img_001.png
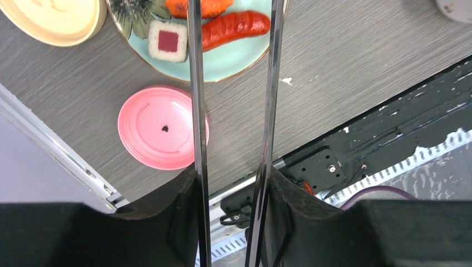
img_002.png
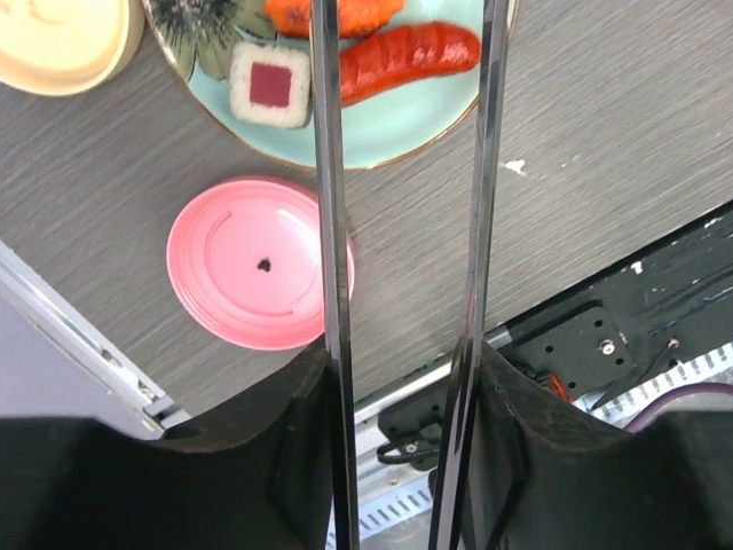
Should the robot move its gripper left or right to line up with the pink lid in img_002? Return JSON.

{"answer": "left"}

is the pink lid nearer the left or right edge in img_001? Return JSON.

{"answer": "left"}

